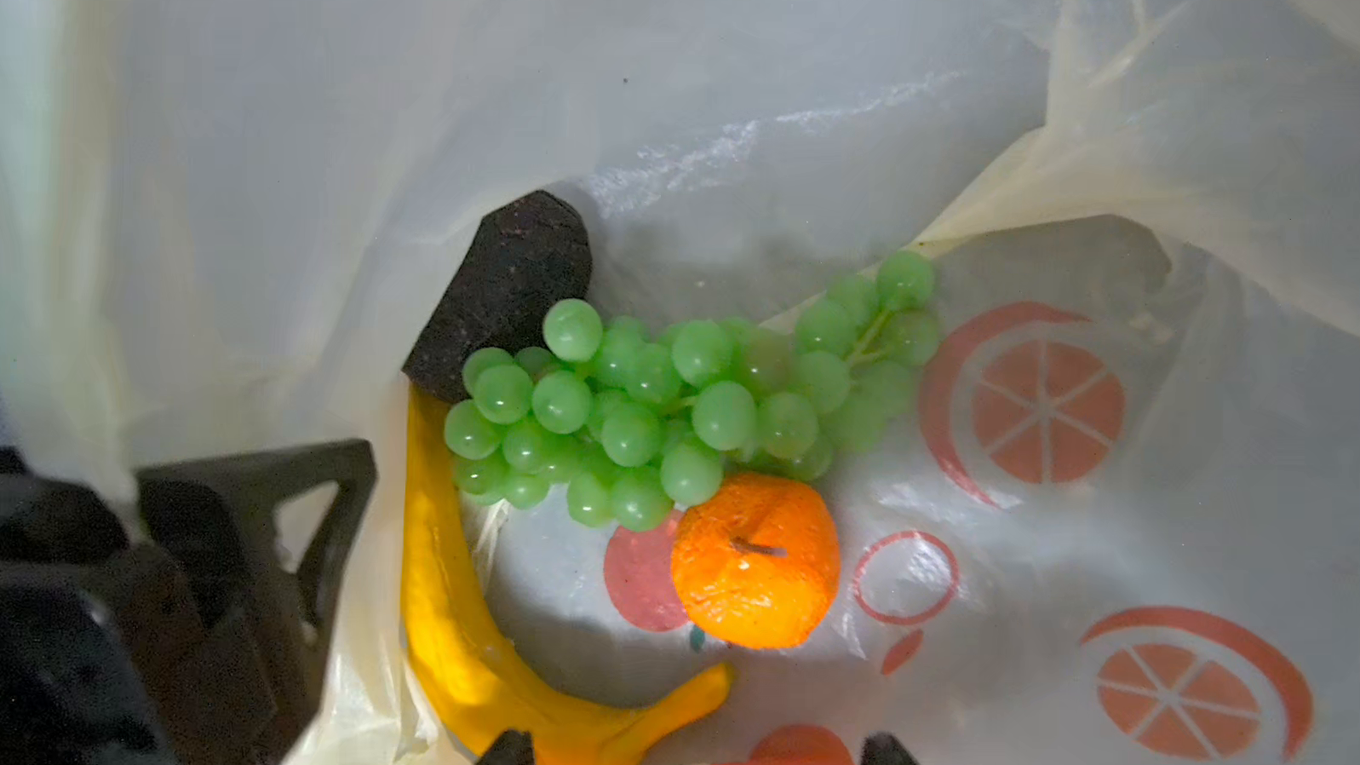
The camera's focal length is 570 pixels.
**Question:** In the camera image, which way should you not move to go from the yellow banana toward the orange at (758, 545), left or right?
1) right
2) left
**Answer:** 2)

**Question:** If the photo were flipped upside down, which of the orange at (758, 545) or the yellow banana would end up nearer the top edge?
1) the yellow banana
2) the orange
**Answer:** 1)

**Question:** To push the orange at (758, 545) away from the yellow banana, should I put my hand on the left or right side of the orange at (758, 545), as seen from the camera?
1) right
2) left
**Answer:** 2)

